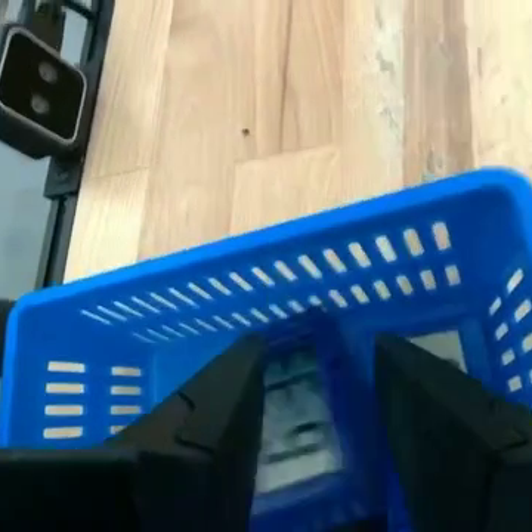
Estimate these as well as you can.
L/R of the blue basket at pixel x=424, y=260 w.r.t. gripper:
right
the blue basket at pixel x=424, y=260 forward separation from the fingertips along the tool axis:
1 in
